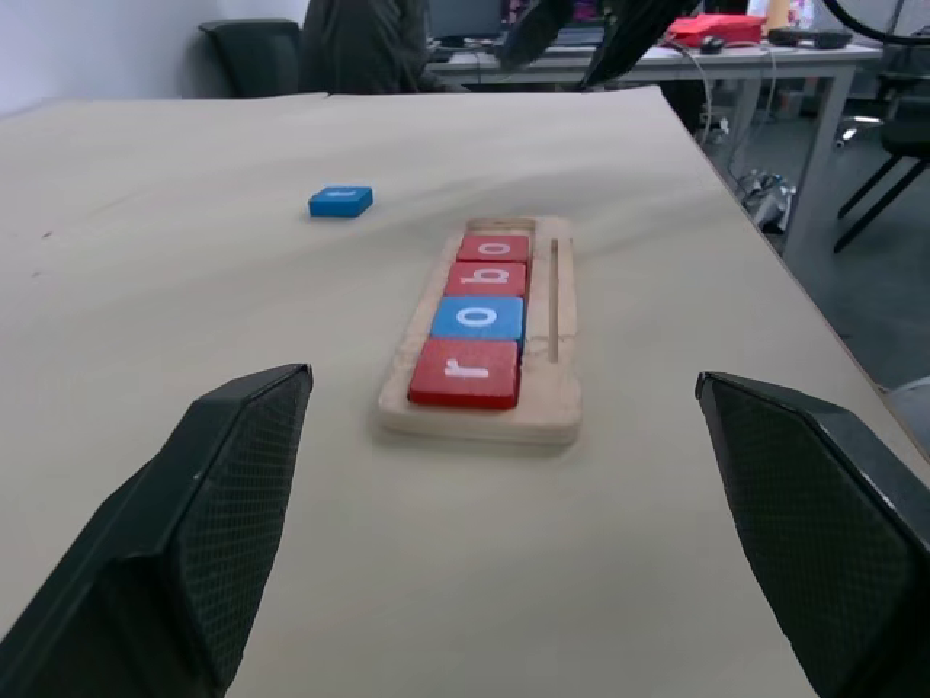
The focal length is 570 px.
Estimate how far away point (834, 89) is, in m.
1.18
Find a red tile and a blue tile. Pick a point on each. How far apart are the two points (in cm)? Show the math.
Red tile: pixel (459, 371), depth: about 16.5 cm
Blue tile: pixel (462, 316), depth: about 19.2 cm
Offset in the image plane: about 1.8 cm
Depth offset = 19.2 - 16.5 = 2.7 cm
Total distance = sqrt(offset in the image plane^2 + depth offset^2) = sqrt(1.8^2 + 2.7^2) = 3.2 cm
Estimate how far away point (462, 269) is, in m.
0.23
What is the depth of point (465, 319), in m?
0.19
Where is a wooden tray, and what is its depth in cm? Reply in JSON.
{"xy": [547, 413], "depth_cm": 15.5}
